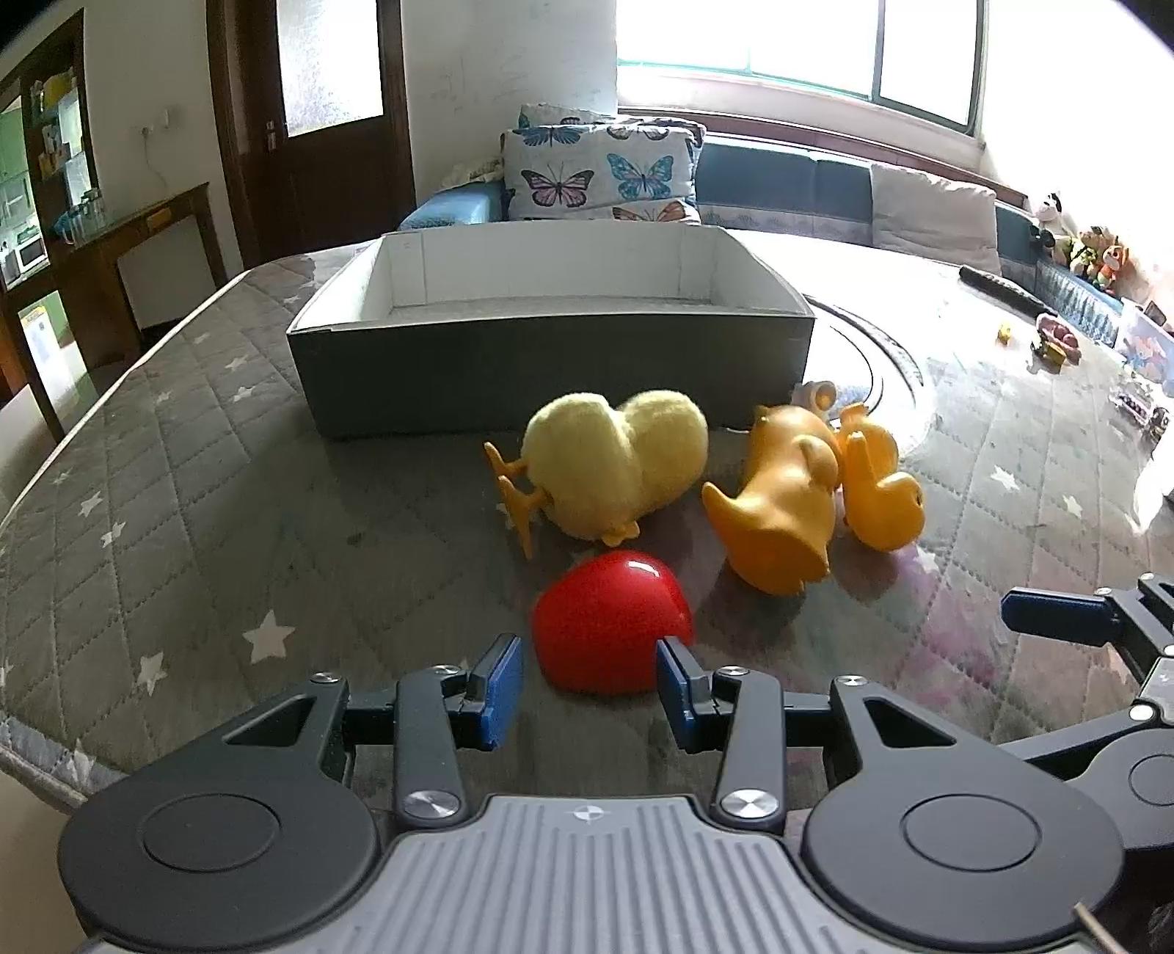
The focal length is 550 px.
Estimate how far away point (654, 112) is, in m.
1.883
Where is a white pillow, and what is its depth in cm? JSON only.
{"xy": [931, 216], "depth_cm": 154.6}
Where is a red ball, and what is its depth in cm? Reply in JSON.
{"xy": [596, 624], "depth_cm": 18.0}
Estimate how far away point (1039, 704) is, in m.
0.167
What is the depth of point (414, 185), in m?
1.752
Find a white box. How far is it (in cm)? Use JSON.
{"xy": [458, 326], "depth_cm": 24.4}
